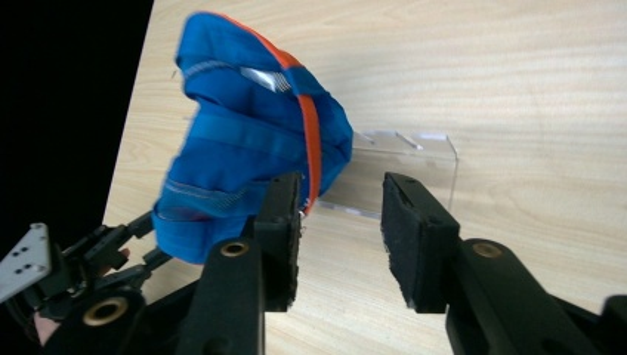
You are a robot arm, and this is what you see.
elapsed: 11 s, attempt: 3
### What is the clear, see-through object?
A clear plastic stand or box

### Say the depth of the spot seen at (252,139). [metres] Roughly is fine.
0.19 m or so.

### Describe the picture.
Black gripper jaws point over a light wooden table with a clear plastic object, while another gripper at the left holds a blue fabric item with orange trim.

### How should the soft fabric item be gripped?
Pinch a fold of the fabric firmly and lift it slowly so it doesn't slip or snag.

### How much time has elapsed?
11 s

